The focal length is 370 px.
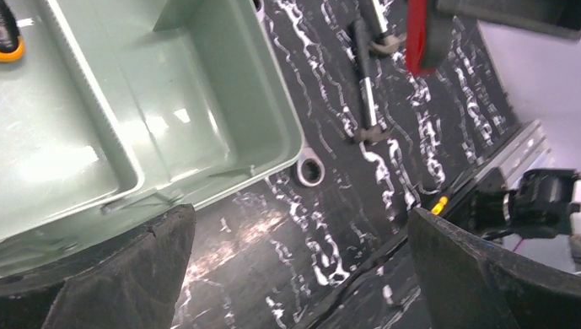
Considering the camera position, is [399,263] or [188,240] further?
[399,263]

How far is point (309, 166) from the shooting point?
1.380ft

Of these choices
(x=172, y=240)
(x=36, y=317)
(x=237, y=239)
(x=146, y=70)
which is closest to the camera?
(x=36, y=317)

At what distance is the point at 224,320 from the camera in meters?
0.350

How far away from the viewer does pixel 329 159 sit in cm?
44.2

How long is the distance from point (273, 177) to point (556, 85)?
1.972 ft

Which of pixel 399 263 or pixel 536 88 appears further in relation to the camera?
pixel 536 88

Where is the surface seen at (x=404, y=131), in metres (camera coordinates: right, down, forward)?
(0.164, -0.048, 0.517)

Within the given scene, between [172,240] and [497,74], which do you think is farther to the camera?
[497,74]

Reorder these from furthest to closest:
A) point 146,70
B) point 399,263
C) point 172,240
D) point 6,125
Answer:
point 399,263 → point 146,70 → point 6,125 → point 172,240

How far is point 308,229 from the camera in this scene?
41.3 cm

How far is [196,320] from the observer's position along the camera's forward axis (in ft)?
1.107

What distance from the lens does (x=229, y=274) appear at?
0.359 meters

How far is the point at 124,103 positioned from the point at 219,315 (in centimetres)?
21.5

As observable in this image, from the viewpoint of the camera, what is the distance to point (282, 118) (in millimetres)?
298

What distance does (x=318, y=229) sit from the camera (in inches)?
16.49

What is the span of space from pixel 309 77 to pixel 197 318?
0.291 m

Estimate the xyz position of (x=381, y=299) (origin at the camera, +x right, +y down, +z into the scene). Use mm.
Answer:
(116, 170, 453)

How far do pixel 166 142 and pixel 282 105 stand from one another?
4.76 inches

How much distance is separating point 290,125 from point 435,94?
0.365 m

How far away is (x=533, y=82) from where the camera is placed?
2.248 feet

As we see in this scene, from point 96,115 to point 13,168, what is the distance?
0.153ft

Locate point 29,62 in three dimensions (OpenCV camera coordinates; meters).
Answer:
(-0.133, -0.052, 0.190)
